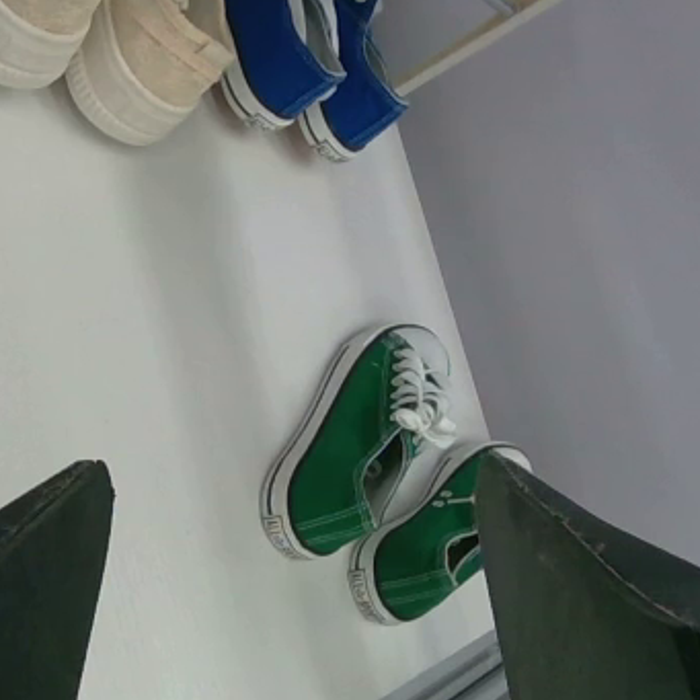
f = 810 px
The gap between the jaw tips and the sneaker at column 378, row 411 is about 424 mm.
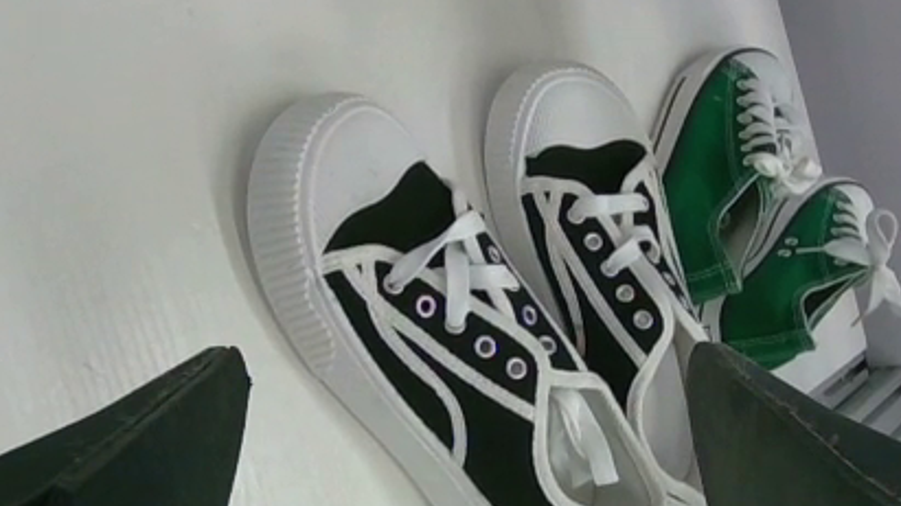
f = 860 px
The gap between the jaw tips and the black-and-white sneaker at column 391, row 288 is about 199 mm.
